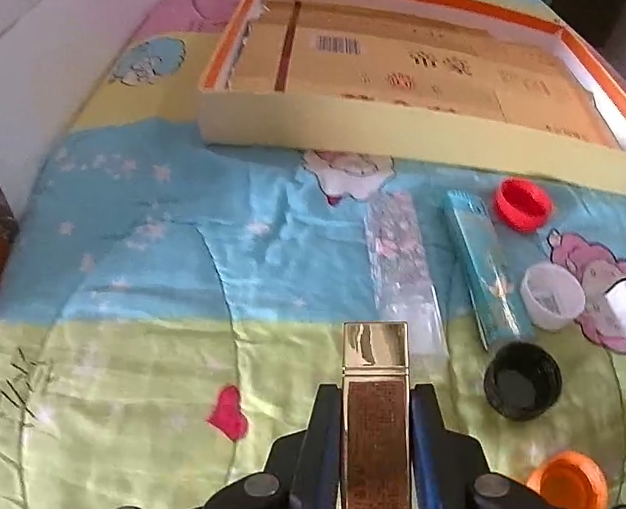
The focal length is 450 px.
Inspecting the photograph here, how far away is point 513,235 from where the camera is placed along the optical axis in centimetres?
20.9

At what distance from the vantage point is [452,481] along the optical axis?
74 mm

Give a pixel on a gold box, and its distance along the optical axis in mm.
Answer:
(375, 429), 100 mm

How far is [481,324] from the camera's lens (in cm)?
17.0

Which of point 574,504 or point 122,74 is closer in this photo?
point 574,504

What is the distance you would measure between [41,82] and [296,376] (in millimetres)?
213

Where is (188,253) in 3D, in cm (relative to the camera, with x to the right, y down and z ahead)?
(-5.3, -0.1, 18.6)

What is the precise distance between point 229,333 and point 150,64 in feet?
0.723

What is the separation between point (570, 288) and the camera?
178 millimetres

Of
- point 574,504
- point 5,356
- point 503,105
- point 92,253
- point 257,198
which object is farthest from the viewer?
point 503,105

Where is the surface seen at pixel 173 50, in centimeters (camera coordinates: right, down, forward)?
(-10.7, -15.0, 30.0)

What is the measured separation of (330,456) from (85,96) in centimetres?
28.4

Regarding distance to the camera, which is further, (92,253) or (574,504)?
(92,253)

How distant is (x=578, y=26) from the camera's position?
1.776 metres

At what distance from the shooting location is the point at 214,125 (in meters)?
0.221

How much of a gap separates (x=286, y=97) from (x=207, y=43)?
14.8 cm

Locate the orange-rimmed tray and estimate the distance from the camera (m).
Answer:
(427, 138), 0.225 m

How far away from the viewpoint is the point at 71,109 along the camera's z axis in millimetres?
251

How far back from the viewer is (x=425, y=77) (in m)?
0.292
